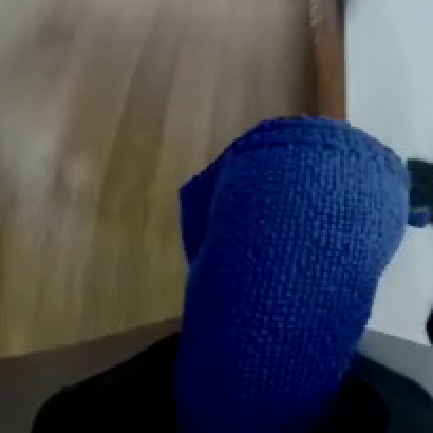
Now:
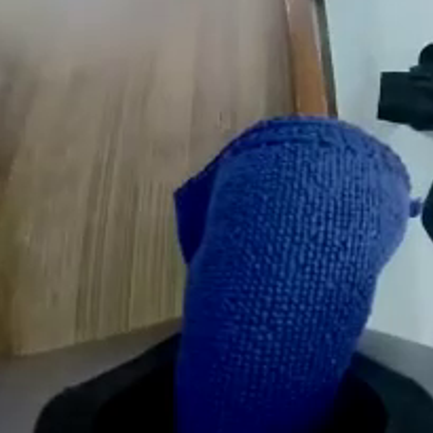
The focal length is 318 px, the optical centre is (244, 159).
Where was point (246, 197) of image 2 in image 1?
on the gripper
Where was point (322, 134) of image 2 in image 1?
on the gripper
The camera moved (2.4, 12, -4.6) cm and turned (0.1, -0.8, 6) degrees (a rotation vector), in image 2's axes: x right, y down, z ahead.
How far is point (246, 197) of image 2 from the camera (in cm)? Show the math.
Match in image 1: it moves with the camera, so can't triangulate
Estimated depth ≈ 7.3 cm
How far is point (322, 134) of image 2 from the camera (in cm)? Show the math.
Match in image 1: it moves with the camera, so can't triangulate
Estimated depth ≈ 7.3 cm
